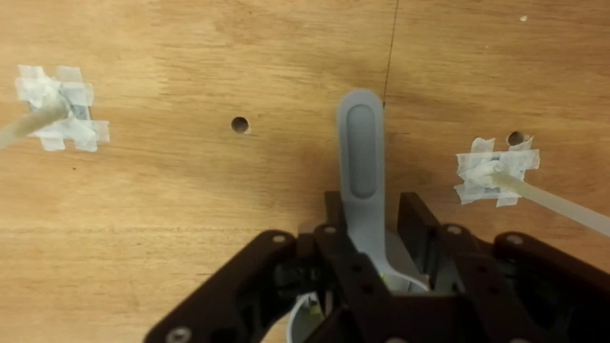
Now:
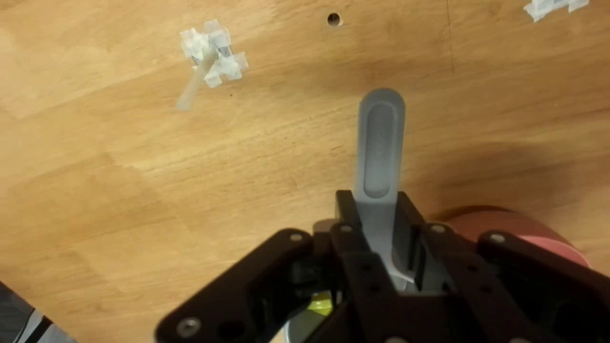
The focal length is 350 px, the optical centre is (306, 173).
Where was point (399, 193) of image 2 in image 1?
moved
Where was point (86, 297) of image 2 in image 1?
out of view
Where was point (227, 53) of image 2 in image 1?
[82, 115]
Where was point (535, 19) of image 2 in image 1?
[463, 202]
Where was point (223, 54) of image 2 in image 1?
[76, 114]
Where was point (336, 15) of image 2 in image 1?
[243, 121]
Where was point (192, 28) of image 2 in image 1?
[39, 67]
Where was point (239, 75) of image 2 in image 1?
[93, 147]
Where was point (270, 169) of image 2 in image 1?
[106, 276]
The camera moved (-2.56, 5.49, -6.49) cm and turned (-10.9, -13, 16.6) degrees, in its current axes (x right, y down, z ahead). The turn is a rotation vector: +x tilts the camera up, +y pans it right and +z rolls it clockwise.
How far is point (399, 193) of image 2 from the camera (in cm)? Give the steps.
Same point in image 1: it moved, so can't triangulate
Depth ≈ 16.3 cm
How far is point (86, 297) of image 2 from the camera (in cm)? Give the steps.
Same point in image 1: out of view, so can't triangulate
Depth ≈ 48.8 cm
